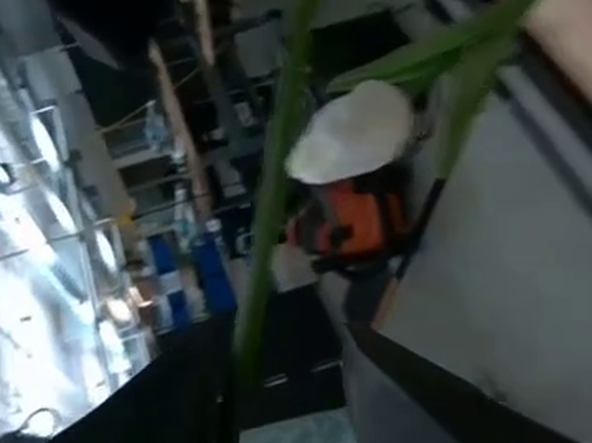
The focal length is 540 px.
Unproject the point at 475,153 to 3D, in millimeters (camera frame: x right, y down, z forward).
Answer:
(704, -264, 2221)

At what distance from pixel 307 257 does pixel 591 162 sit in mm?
2507

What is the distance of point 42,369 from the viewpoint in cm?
388.0

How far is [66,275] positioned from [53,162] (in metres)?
1.124

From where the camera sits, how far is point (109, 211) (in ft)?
16.343

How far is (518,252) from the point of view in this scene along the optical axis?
6.983ft

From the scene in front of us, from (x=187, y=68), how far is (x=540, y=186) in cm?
276.5

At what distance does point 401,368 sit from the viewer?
0.084 meters

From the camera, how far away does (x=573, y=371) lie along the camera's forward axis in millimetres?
2011

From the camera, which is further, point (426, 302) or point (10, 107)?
point (10, 107)

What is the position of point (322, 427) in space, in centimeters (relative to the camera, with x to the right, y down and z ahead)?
(19.7, 159.2, 406.7)

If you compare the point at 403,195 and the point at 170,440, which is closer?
the point at 170,440

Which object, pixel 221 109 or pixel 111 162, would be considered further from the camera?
pixel 111 162

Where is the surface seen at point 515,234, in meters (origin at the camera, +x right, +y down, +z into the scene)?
(0.826, 0.054, 2.122)

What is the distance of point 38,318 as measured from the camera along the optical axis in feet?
13.397

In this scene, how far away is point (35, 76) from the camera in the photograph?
4899 mm

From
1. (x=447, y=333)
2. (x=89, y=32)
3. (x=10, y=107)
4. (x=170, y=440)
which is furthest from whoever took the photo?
(x=10, y=107)

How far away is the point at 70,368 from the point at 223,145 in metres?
2.329

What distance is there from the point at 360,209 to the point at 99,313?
307.8 centimetres

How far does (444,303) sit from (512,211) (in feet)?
2.916

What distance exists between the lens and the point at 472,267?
247.8 centimetres

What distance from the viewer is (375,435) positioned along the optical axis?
88mm

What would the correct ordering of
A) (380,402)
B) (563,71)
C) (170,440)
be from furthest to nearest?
(563,71) → (380,402) → (170,440)
